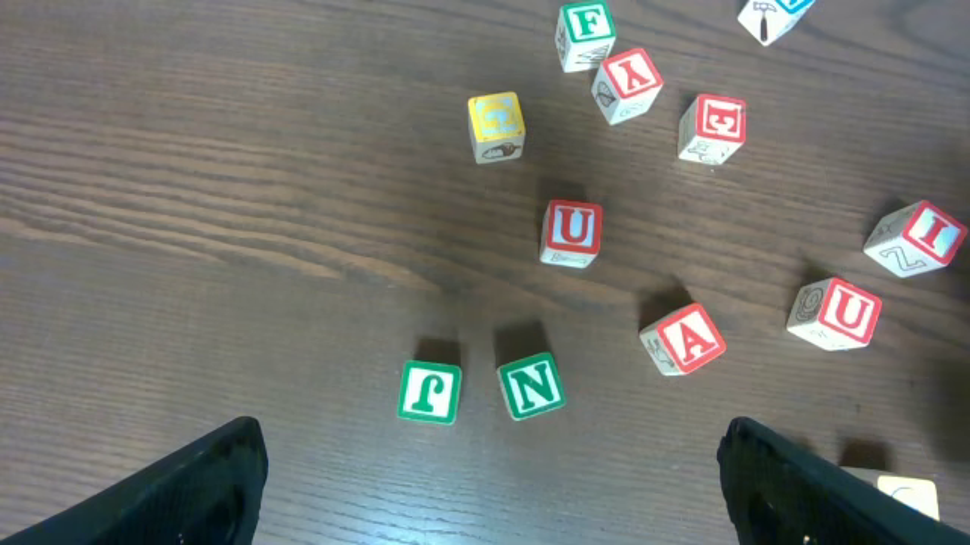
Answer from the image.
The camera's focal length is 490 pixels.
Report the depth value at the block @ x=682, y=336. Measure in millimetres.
265 mm
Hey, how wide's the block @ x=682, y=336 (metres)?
0.040 m
